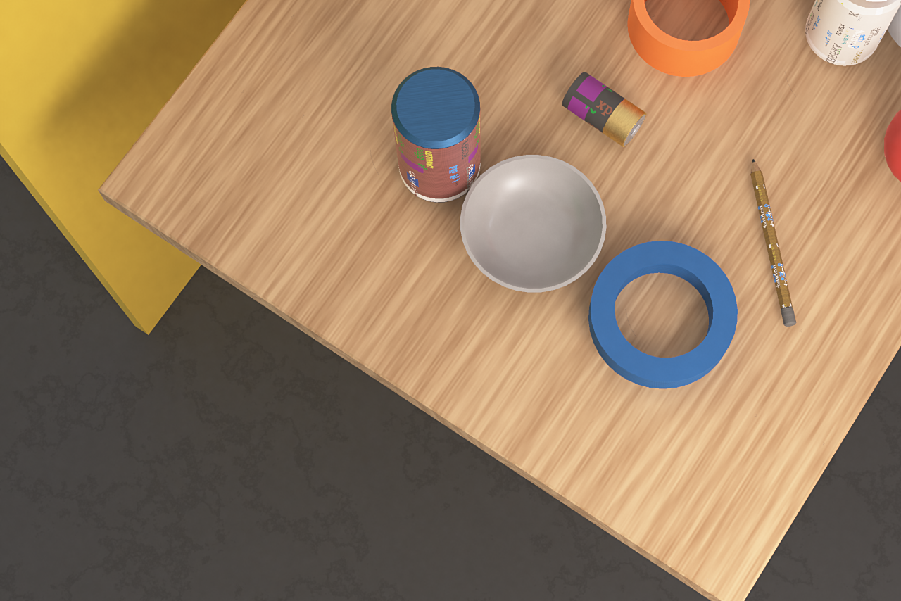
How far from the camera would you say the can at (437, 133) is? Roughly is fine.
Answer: roughly 1.1 m
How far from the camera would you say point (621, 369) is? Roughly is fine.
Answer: roughly 1.2 m
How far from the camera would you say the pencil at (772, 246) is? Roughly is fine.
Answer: roughly 1.2 m
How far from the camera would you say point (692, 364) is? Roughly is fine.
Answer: roughly 1.2 m
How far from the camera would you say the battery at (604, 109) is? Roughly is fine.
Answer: roughly 1.2 m
